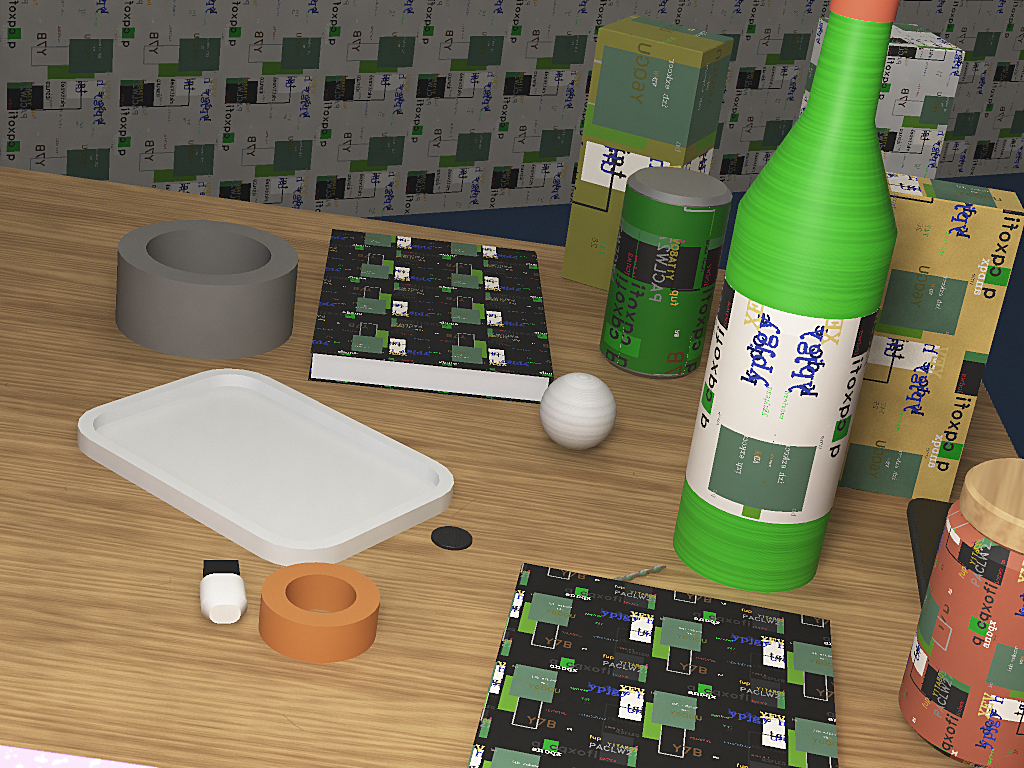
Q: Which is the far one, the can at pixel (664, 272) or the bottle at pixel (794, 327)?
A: Probably the can.
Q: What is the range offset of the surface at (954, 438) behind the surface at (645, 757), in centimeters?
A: 25.3 cm.
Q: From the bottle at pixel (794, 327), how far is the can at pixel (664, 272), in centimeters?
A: About 25.4 cm apart.
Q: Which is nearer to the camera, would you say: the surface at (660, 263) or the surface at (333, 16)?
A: The closer one is the surface at (660, 263).
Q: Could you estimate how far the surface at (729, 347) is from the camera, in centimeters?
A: Somewhere near 81.1 cm.
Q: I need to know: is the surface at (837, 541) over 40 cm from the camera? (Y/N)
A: Y
